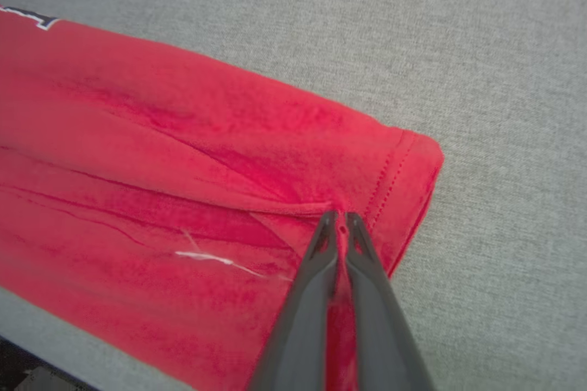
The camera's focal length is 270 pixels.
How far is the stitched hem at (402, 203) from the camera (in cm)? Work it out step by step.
Physical size ≈ 1.9 cm
Edges: (384, 195), (425, 214)
Size in the image = √((425 − 384)² + (214 − 195)²) = 45 px
Distance from the camera = focal length × physical size / size in the image = 270 × 1.9 / 45 = 11.4 cm
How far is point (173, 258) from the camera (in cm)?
12.0
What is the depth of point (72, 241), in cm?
12.5
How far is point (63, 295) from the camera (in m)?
0.124
